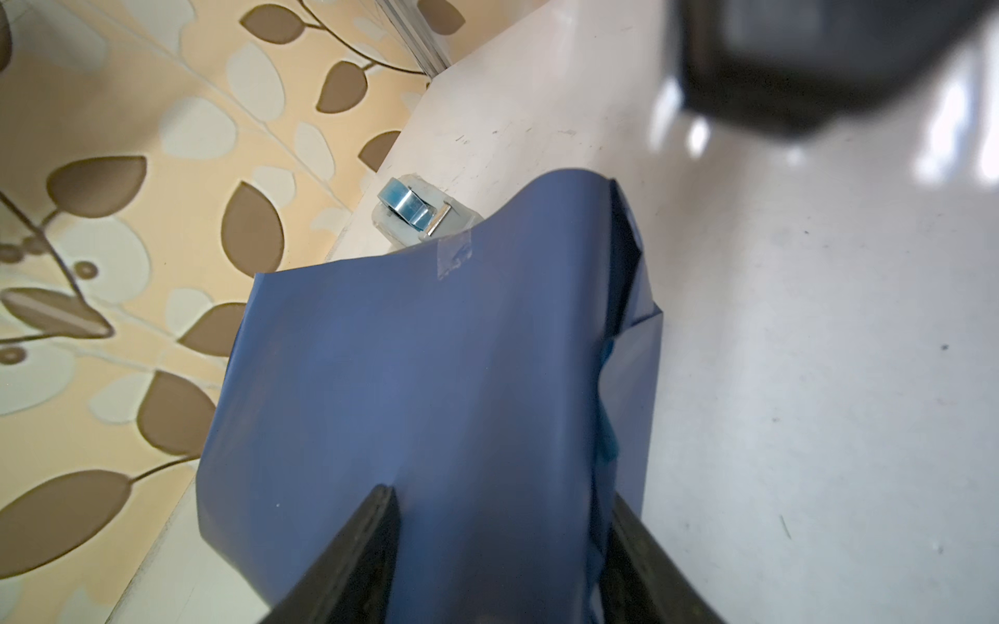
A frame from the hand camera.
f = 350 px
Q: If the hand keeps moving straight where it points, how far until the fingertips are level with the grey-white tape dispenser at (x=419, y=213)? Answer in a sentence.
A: The gripper's remaining advance to be level with the grey-white tape dispenser at (x=419, y=213) is 21.5 cm.
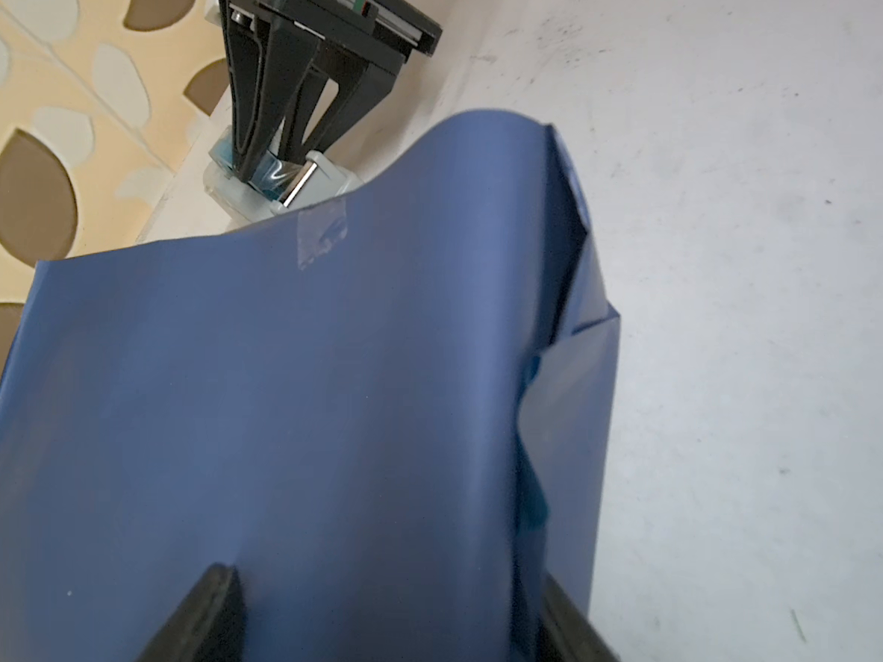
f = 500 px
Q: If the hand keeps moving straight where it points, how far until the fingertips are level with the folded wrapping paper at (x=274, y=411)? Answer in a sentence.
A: The gripper's remaining advance to be level with the folded wrapping paper at (x=274, y=411) is 3.3 cm.
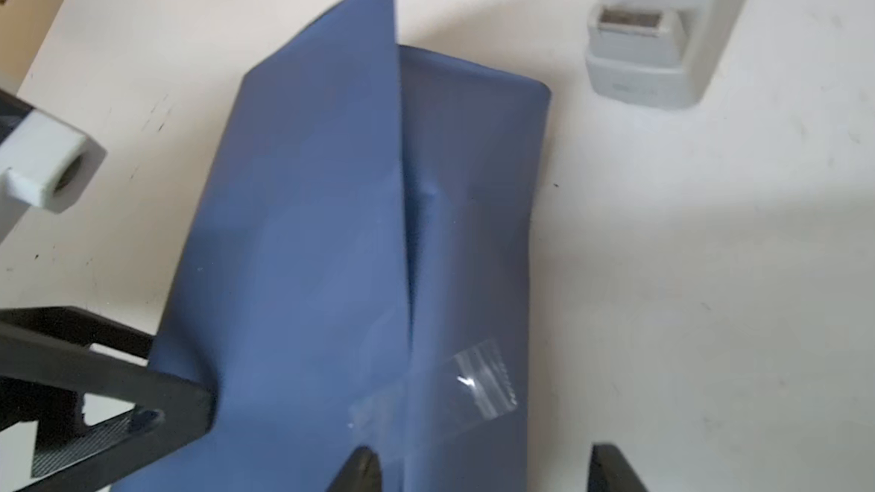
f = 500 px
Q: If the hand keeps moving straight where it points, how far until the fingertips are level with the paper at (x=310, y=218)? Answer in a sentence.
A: The gripper's remaining advance to be level with the paper at (x=310, y=218) is 9.8 cm.
